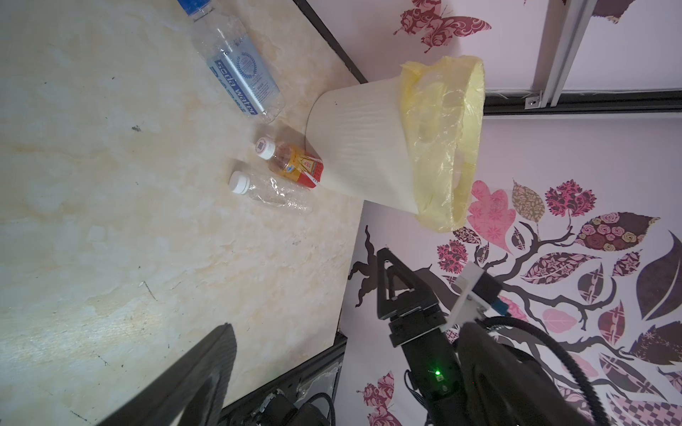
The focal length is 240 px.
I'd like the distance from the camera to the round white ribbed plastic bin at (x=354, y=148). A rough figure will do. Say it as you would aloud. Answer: forty-two centimetres
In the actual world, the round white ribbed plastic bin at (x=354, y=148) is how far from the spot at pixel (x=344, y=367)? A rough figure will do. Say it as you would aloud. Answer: seventy centimetres
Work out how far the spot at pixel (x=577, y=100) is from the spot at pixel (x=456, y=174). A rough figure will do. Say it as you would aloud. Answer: thirty-three centimetres
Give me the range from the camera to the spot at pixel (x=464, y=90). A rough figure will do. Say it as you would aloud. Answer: thirty-two centimetres
